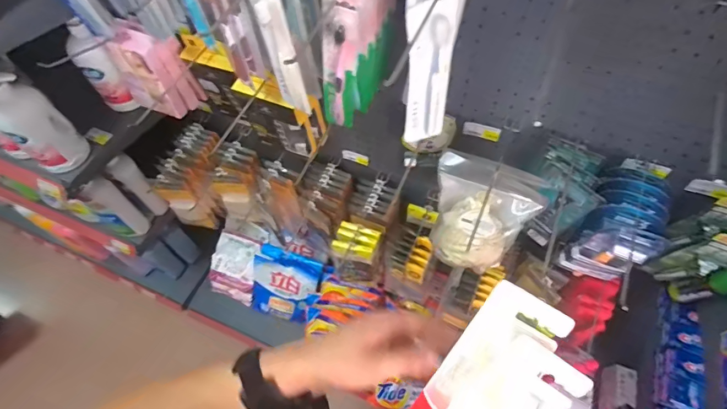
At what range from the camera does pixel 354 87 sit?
56.2cm

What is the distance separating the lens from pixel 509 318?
0.341m

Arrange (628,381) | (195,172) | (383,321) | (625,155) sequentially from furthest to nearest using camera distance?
1. (195,172)
2. (628,381)
3. (625,155)
4. (383,321)

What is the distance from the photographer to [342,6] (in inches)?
17.57

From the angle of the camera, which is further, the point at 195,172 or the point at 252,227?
the point at 252,227

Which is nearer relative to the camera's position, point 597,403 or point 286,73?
point 286,73

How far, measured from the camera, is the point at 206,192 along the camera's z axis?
1068mm

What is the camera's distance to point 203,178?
103.8cm

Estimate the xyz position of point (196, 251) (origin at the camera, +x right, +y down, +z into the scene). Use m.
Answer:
(-0.572, 0.159, 1.396)

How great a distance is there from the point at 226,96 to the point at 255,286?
647mm

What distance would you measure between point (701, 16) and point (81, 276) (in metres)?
1.871

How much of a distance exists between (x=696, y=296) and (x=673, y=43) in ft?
1.295

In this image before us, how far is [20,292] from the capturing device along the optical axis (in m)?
1.502

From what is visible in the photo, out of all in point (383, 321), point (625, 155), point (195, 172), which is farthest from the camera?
point (195, 172)

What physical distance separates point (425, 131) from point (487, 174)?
12.8cm

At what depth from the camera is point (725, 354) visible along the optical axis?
594 millimetres

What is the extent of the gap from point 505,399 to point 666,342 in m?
0.606

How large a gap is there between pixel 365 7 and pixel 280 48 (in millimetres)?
138

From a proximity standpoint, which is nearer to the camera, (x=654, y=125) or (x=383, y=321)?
(x=383, y=321)

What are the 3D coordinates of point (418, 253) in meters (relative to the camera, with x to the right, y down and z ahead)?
(0.121, 0.107, 0.899)

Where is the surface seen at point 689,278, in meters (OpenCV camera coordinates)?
(0.511, 0.116, 0.639)

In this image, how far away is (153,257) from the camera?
4.162 feet

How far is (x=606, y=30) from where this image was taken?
48.8 centimetres
